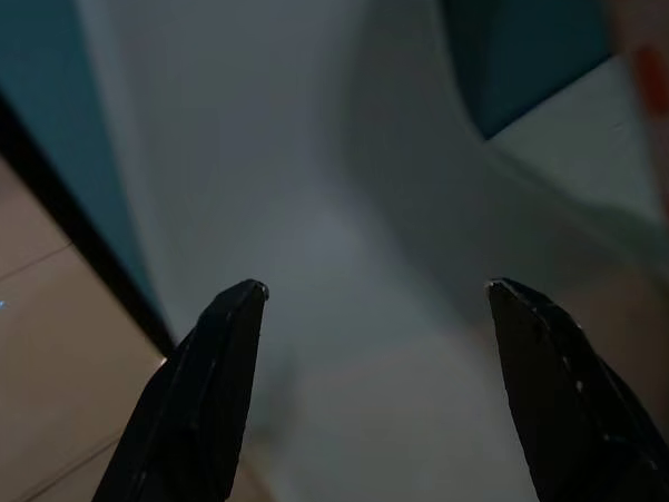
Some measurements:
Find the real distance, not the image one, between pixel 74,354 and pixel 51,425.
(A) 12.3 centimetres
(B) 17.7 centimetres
(A) 12.3 centimetres
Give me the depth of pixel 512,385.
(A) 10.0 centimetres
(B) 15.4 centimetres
(A) 10.0 centimetres
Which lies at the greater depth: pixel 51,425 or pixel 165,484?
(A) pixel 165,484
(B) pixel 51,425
(B) pixel 51,425
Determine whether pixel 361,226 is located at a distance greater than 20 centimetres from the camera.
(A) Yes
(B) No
(A) Yes
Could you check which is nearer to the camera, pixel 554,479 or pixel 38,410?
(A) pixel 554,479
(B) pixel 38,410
(A) pixel 554,479
